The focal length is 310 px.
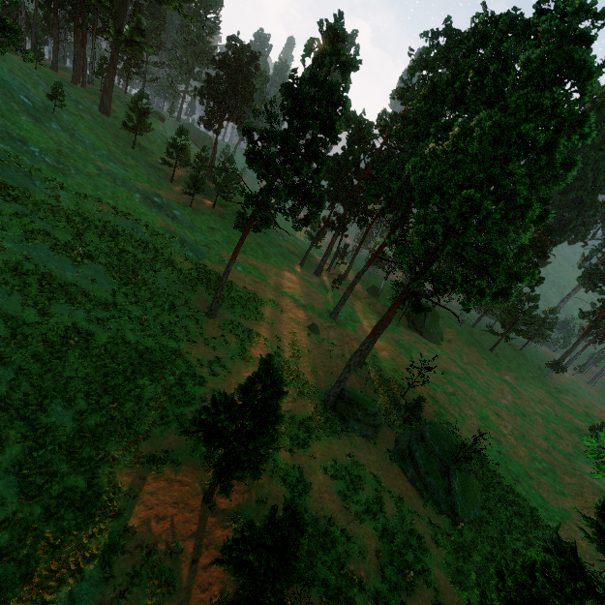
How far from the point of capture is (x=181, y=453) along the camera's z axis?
17922 millimetres

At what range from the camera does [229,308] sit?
32871mm

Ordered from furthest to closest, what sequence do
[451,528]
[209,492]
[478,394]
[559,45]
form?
1. [478,394]
2. [451,528]
3. [559,45]
4. [209,492]

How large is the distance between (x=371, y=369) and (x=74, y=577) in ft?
104

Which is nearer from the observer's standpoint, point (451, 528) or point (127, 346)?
point (127, 346)

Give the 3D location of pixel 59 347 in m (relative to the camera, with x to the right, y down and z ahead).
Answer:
(-14.32, 2.62, 18.11)

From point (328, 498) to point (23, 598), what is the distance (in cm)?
1487

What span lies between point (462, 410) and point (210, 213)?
150ft

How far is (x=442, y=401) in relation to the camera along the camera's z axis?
38.8 metres

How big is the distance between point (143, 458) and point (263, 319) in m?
19.7

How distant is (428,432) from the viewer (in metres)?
26.5

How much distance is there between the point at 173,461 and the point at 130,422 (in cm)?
333

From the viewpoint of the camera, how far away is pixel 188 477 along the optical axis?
55.1 ft

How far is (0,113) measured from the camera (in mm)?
29725

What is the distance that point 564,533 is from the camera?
90.5 ft

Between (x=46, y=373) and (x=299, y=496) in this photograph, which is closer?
(x=46, y=373)

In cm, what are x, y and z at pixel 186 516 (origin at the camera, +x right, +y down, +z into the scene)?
(-560, 1029, 1487)

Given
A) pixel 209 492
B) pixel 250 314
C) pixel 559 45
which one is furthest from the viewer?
pixel 250 314

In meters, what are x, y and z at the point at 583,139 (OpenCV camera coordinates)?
(16.52, -9.58, 18.38)

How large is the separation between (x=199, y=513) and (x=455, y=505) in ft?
64.7

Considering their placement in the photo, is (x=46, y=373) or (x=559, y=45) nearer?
(x=46, y=373)

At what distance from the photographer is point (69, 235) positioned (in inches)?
998

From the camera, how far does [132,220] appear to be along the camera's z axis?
3282cm
